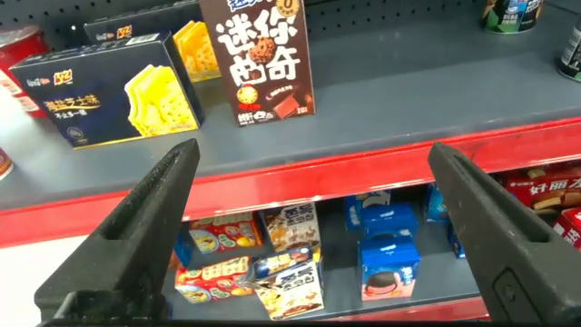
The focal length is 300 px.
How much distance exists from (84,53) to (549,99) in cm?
45.8

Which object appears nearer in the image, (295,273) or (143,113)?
(143,113)

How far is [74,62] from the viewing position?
28.2cm

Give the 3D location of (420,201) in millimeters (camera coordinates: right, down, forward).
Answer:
(298, 82, 697)

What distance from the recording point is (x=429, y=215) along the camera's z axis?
657 millimetres

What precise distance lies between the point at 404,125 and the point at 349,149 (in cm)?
6.4

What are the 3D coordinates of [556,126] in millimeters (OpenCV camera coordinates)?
(250, -37, 284)

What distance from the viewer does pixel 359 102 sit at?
34.2 centimetres

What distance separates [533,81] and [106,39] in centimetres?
50.9

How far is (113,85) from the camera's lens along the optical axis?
0.982 feet

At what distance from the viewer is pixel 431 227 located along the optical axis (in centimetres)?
65.9

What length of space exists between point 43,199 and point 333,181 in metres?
0.287

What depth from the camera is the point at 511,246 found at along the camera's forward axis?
7.8 cm

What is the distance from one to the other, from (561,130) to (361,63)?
0.756 ft

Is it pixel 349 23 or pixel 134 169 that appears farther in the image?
pixel 349 23

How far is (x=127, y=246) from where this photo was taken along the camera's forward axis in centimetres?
7.1

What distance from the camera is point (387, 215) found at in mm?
561

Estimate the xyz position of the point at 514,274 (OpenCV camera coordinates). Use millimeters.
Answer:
(57, 28, 77)

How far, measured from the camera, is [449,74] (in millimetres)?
361

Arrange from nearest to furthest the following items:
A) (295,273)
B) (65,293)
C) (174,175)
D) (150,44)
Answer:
(65,293), (174,175), (150,44), (295,273)

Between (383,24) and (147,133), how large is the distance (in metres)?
0.402

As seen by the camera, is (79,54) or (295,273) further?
(295,273)

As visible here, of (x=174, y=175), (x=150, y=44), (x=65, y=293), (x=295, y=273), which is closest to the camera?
(x=65, y=293)
